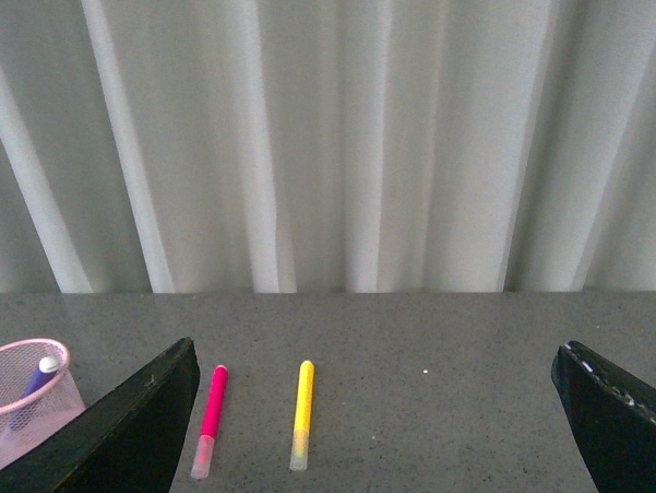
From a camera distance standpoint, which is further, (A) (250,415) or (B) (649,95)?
(B) (649,95)

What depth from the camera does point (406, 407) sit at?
1.480 ft

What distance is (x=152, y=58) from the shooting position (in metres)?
0.505

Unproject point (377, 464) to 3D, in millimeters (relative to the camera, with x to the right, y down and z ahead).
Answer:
(45, 200, 392)

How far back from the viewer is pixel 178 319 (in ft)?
1.963

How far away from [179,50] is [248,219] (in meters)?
0.225

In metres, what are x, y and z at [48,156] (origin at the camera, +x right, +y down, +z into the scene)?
(-0.354, -0.113, 0.553)

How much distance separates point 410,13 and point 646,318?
19.71 inches

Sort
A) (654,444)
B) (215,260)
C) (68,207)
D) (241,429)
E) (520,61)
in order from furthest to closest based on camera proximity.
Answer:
(215,260)
(68,207)
(520,61)
(241,429)
(654,444)

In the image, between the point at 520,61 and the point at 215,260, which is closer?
the point at 520,61

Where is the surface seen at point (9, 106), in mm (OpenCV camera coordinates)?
(-370, -162, 508)

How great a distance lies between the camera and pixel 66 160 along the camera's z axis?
57.1 cm

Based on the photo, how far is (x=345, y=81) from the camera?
0.542 meters

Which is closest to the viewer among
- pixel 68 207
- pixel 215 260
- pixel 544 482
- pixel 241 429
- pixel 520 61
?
pixel 544 482

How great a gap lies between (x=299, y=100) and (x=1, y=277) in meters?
0.536

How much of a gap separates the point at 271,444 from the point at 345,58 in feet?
1.444

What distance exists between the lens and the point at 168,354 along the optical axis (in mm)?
91

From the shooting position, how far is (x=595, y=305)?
60.5cm

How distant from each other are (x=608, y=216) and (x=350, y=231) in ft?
1.210

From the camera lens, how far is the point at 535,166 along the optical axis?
0.598 meters

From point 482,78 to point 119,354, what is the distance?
561 millimetres

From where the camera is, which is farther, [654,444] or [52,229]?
[52,229]

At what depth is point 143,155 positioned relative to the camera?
548 millimetres
